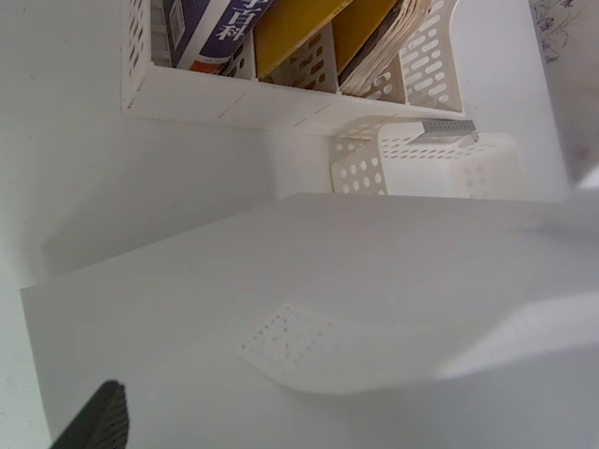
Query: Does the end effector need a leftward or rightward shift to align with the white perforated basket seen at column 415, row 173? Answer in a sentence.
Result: To grasp the white perforated basket seen at column 415, row 173, the jaws have to slide right.
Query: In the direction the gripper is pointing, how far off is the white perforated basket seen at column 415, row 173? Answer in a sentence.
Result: The approach depth from the fingertips to the white perforated basket seen at column 415, row 173 is about 372 mm.
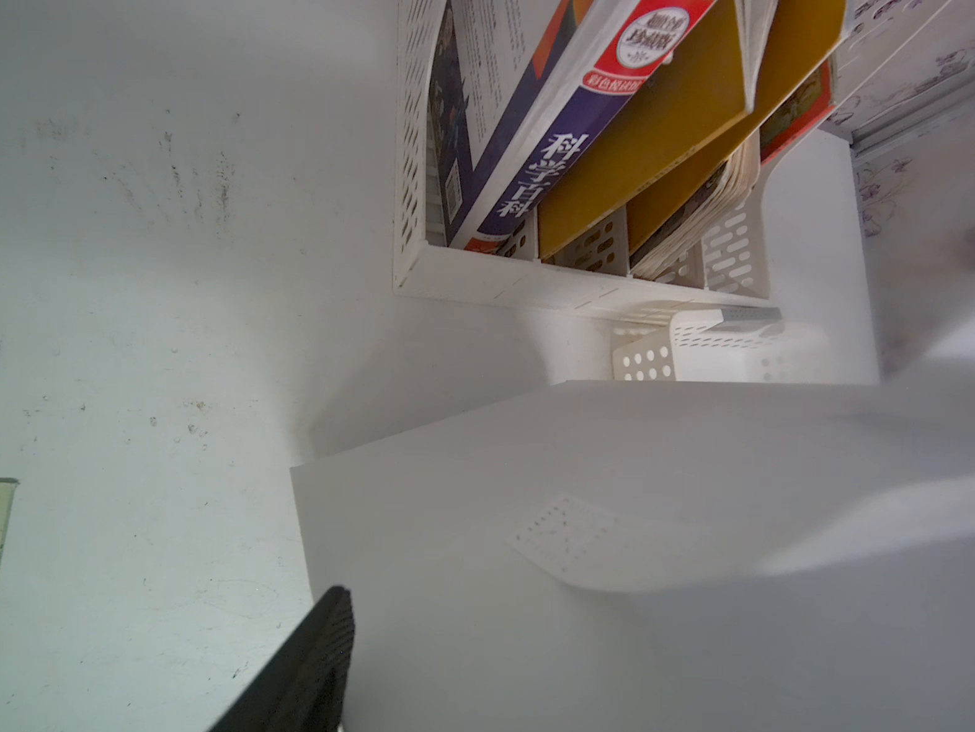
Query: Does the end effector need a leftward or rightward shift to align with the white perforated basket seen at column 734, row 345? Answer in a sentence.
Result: To grasp the white perforated basket seen at column 734, row 345, the jaws have to slide right.
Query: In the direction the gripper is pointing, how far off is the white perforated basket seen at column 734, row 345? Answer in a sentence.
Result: The approach depth from the fingertips to the white perforated basket seen at column 734, row 345 is about 344 mm.
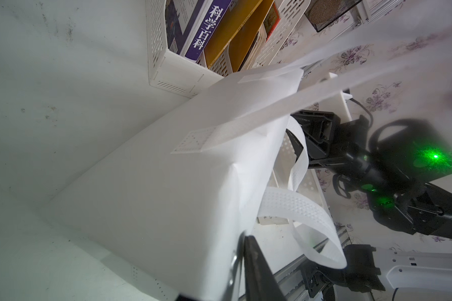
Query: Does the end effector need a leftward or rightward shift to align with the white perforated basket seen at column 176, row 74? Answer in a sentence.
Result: To grasp the white perforated basket seen at column 176, row 74, the jaws have to slide left.
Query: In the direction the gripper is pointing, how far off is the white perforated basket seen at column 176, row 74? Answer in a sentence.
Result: The approach depth from the fingertips to the white perforated basket seen at column 176, row 74 is about 297 mm.
